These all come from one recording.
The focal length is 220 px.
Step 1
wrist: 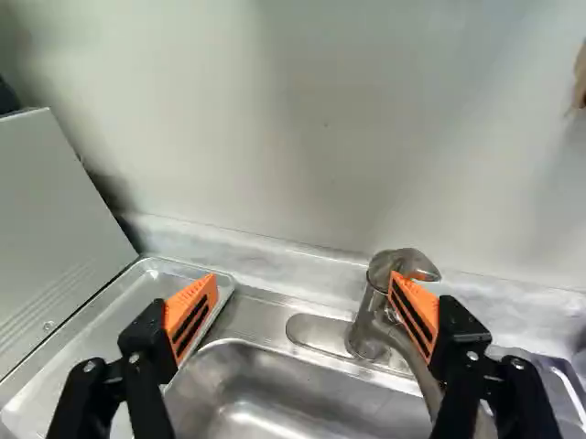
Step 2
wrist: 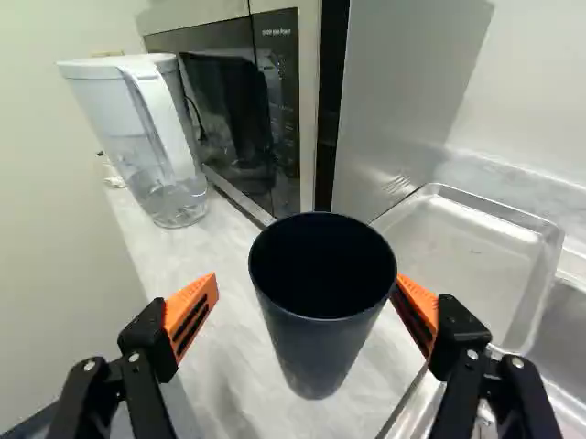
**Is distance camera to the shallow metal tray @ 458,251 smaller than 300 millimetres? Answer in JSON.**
{"answer": false}

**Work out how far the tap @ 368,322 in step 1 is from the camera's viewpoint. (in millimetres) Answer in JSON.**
{"answer_mm": 275}

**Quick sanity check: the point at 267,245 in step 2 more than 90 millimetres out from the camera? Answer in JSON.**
{"answer": true}

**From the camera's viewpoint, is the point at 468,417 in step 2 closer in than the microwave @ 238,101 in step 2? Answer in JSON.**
{"answer": true}

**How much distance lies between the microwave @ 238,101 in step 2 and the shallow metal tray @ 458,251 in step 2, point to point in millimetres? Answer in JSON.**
{"answer_mm": 400}

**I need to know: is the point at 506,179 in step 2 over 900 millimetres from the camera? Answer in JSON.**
{"answer": false}

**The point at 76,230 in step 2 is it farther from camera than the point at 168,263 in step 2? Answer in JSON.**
{"answer": true}

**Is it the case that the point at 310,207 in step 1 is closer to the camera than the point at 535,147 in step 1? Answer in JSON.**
{"answer": false}

